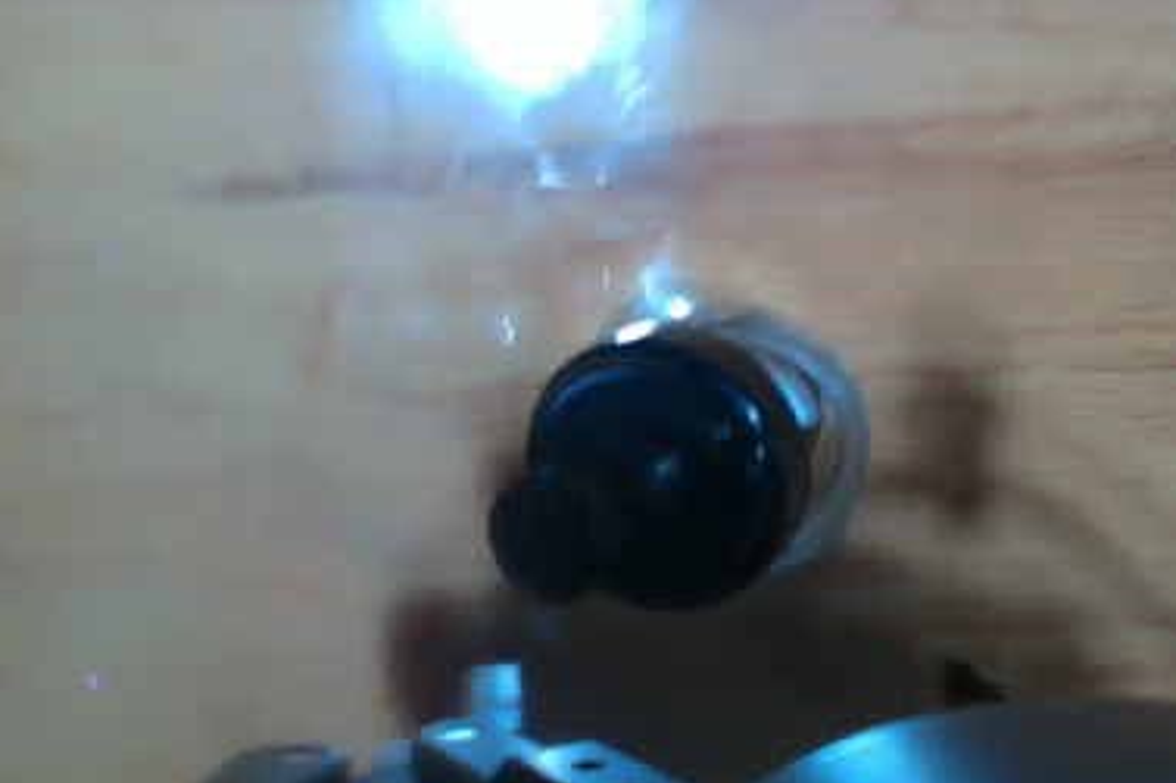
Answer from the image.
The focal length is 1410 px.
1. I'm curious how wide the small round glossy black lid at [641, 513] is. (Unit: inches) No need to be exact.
2
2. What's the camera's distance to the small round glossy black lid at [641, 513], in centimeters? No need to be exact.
30
